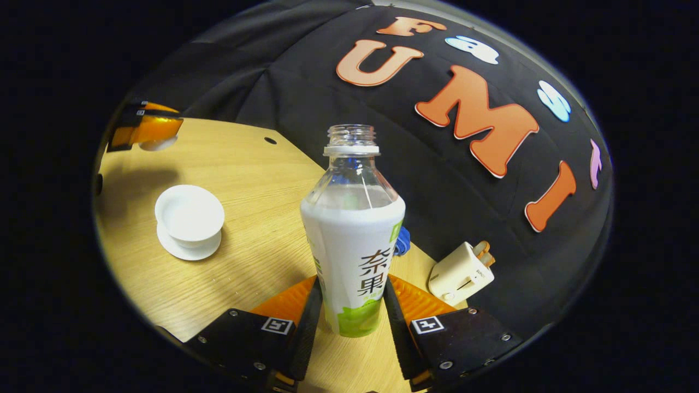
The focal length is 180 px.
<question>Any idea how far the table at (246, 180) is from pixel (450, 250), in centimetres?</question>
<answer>Somewhere around 63.0 centimetres.</answer>
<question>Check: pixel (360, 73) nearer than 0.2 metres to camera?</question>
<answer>no</answer>
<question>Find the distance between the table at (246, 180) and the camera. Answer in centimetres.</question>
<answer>It's 31.9 centimetres away.</answer>
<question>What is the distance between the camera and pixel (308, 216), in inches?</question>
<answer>Pixel (308, 216) sits about 3.3 inches away.</answer>
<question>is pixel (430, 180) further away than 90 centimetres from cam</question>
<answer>no</answer>
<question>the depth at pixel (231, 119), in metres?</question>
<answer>The camera is 0.621 metres from pixel (231, 119).</answer>
